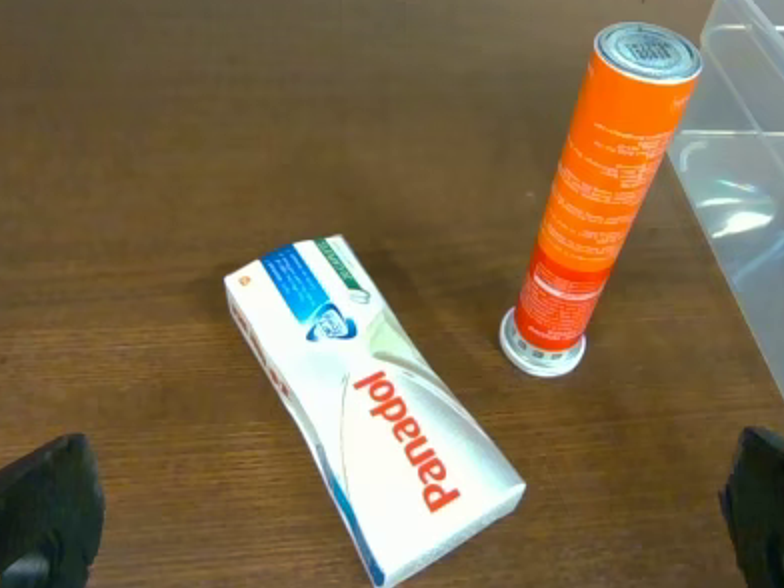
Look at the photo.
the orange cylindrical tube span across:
2.5 cm
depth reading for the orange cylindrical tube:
16.0 cm
